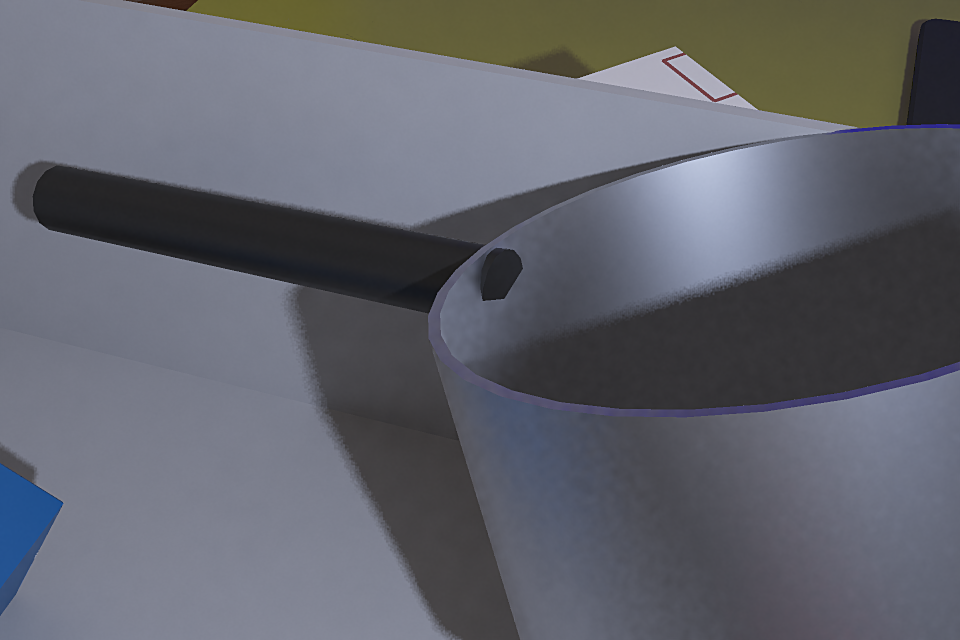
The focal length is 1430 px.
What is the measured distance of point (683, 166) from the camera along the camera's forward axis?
0.413 metres

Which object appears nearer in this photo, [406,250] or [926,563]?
[926,563]

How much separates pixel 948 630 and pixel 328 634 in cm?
25.2

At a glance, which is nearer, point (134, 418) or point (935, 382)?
point (935, 382)

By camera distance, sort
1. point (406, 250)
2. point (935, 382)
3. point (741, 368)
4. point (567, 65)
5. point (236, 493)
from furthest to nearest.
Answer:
1. point (567, 65)
2. point (236, 493)
3. point (741, 368)
4. point (406, 250)
5. point (935, 382)

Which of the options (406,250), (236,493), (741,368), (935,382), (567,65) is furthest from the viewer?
(567,65)

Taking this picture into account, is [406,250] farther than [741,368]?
No

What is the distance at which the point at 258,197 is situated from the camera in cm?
50.0

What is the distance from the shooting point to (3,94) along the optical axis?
1.672 feet

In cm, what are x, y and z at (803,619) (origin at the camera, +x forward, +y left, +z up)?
(27.8, -6.3, -5.8)

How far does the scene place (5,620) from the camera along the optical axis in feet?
1.600

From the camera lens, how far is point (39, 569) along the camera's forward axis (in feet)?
1.653

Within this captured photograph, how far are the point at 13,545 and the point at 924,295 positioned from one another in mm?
280

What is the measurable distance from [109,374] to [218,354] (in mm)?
50

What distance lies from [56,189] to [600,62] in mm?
370

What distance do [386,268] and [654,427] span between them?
0.460 feet

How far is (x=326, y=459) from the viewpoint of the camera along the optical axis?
54.1 centimetres

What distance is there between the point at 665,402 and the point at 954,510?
0.168 metres

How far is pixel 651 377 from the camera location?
42.8 centimetres

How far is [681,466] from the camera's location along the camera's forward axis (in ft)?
0.890

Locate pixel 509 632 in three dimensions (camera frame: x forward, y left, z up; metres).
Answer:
(0.481, -0.010, -0.105)

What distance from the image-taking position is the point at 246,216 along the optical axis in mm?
421

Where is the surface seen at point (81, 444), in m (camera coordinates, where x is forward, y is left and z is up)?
(0.549, 0.153, -0.048)
